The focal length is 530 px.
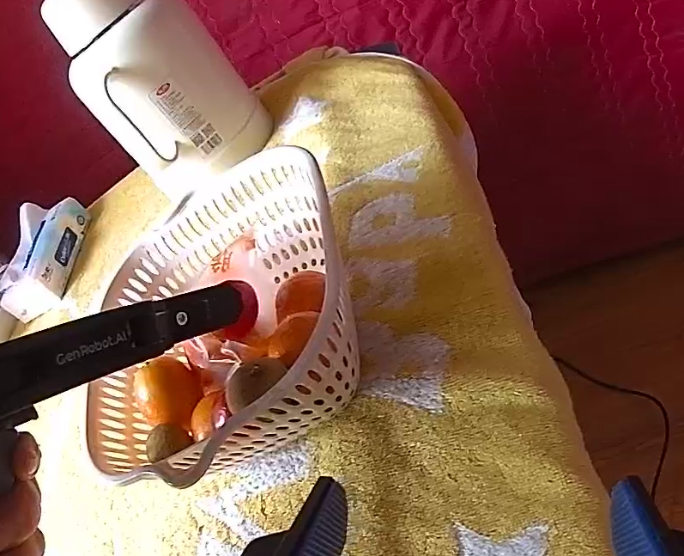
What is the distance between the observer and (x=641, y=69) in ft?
2.52

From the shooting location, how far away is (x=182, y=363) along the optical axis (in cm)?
27.4

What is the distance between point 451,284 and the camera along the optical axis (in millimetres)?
274

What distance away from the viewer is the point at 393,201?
337mm

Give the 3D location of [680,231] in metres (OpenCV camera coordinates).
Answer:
(0.687, -0.117, 0.926)

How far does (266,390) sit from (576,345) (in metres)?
0.88

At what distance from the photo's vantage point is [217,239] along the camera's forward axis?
0.33 meters

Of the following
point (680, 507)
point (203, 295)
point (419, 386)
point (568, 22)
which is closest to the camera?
point (203, 295)

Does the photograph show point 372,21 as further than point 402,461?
Yes

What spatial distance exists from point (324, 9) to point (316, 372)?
0.80 meters

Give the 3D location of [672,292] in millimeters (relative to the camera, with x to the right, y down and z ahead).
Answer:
(645, 13, 895)

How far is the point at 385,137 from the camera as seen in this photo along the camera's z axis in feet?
1.29

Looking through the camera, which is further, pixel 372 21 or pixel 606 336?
pixel 606 336

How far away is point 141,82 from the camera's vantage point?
0.39m

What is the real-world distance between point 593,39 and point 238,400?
33.56 inches

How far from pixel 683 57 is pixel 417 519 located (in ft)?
3.02

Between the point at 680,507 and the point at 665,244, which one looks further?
the point at 665,244

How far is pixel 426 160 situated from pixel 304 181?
0.345ft

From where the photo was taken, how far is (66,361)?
5.53 inches

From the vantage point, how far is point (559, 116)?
84.9 centimetres

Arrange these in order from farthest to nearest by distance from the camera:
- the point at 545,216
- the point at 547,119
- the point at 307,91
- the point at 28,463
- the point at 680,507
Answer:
the point at 545,216 → the point at 547,119 → the point at 680,507 → the point at 307,91 → the point at 28,463

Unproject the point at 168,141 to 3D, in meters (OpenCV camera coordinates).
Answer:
(-0.153, -0.118, 0.429)

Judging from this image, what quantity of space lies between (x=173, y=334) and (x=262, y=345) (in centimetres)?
7.1
